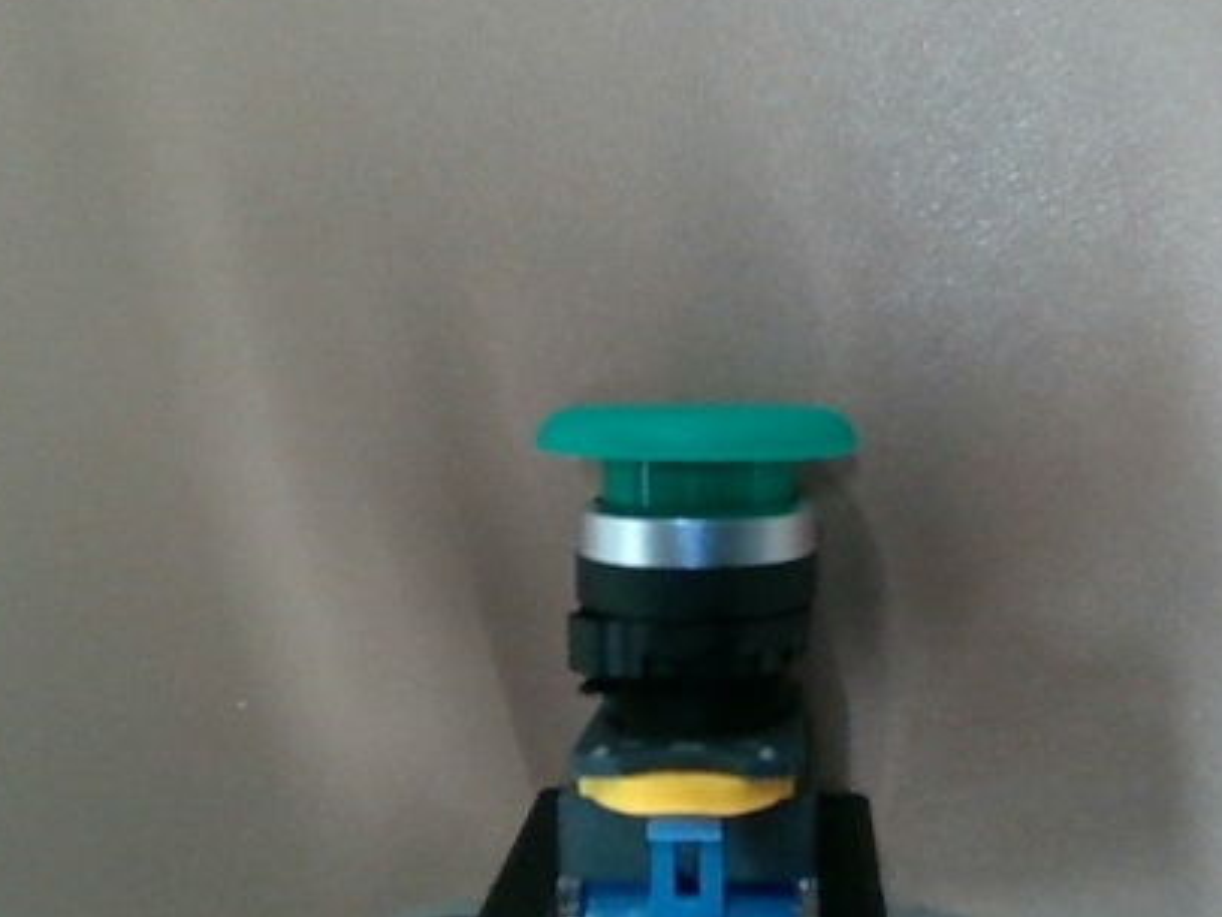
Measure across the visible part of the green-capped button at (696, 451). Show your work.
Real size ≈ 1.2 cm
Opposite edges: (696, 405), (696, 514)
Size in the image = 514 - 405 = 109 px
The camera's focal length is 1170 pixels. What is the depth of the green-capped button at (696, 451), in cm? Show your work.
Distance = focal length * real size / size in the image = 1170 * 1.2 / 109 = 12.9 cm
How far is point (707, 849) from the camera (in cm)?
12.4
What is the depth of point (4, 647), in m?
0.176
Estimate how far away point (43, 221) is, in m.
0.169
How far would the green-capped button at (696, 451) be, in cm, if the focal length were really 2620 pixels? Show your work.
Distance = focal length * real size / size in the image = 2620 * 1.2 / 109 = 28.8 cm
